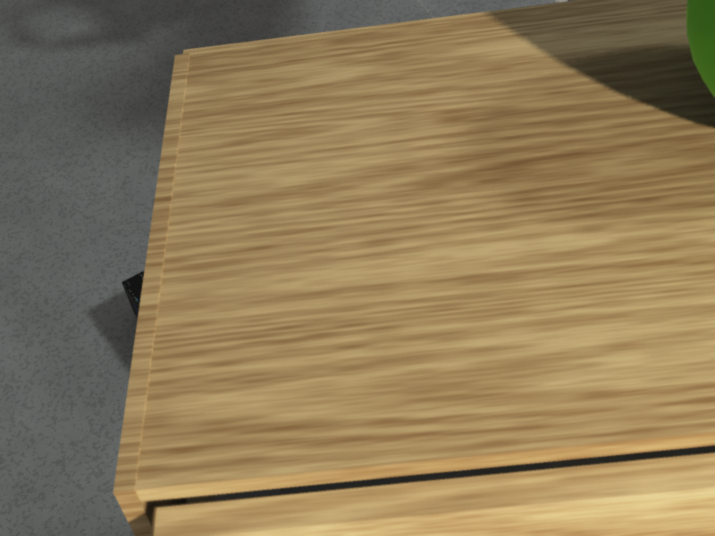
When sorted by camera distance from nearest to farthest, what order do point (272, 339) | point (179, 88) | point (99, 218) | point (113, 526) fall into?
1. point (272, 339)
2. point (179, 88)
3. point (113, 526)
4. point (99, 218)

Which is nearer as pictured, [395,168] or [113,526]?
[395,168]

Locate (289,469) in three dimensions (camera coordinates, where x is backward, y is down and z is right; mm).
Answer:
(-294, 52, -18)

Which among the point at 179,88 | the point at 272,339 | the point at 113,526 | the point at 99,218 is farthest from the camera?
the point at 99,218

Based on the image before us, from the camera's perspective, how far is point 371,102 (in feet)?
1.302

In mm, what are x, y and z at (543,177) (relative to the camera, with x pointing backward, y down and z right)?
(-359, -28, 58)

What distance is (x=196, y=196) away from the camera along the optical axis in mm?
374

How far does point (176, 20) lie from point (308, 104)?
85.4 cm

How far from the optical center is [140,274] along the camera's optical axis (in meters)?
0.889

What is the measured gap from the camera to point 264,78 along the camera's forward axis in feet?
1.362

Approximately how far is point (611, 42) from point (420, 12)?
30.74 inches

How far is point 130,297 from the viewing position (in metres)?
0.885

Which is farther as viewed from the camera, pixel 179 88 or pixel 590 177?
pixel 179 88

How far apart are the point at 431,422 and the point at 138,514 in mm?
81

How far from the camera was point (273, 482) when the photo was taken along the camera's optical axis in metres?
0.295

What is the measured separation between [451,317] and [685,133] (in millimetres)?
105

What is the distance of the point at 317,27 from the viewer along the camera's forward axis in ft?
3.829

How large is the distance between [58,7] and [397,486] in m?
1.078

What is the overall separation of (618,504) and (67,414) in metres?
0.634

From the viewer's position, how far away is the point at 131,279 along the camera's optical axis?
0.887 metres

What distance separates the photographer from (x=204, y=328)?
33.2 centimetres

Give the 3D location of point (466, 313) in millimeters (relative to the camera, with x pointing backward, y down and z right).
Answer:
(-323, 13, 31)

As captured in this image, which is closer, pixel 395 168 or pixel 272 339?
pixel 272 339
